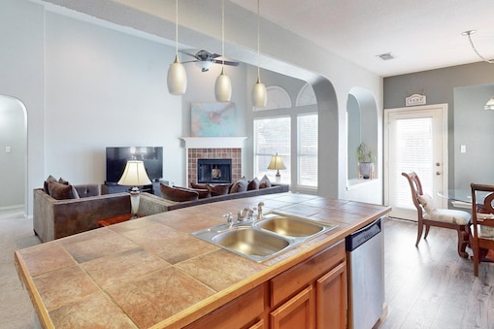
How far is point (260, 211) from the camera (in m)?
1.905
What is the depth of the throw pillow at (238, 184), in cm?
374.2
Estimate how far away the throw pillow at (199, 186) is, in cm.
380.3
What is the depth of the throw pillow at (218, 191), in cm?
358.7
